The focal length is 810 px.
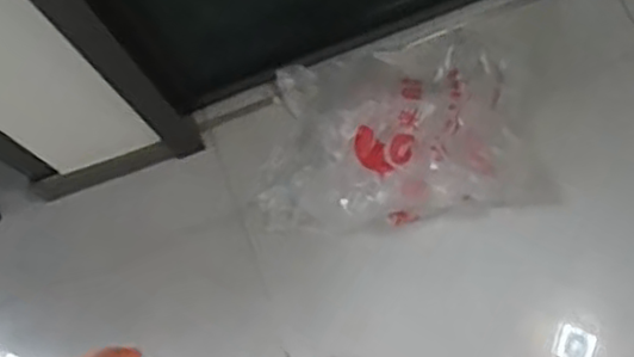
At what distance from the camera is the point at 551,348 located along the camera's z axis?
1321mm

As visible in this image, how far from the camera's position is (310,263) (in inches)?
54.33

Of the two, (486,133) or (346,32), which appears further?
(346,32)

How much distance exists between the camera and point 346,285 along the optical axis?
1.353 metres

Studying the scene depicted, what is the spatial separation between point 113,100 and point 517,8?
0.732m

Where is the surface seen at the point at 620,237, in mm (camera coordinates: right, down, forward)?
(515, 99, 1331)

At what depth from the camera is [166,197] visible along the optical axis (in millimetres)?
1483

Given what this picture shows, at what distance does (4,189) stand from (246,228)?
0.421 meters

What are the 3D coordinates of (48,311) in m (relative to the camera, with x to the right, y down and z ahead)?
(-0.482, 0.238, 1.531)

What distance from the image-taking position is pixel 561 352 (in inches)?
52.10

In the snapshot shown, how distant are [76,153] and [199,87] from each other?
9.33 inches

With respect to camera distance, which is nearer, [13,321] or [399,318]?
[399,318]

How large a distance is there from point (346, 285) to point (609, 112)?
1.819 ft

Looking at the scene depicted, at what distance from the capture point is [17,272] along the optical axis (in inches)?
59.60

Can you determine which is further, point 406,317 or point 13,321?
point 13,321

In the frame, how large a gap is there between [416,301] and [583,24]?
0.588 metres

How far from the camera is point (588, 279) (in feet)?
4.370

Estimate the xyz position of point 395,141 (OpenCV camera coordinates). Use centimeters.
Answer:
(12.6, -5.9, 127.9)

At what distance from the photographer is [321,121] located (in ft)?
4.337

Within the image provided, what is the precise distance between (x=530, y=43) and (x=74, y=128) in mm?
814

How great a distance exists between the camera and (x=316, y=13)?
1.449 meters
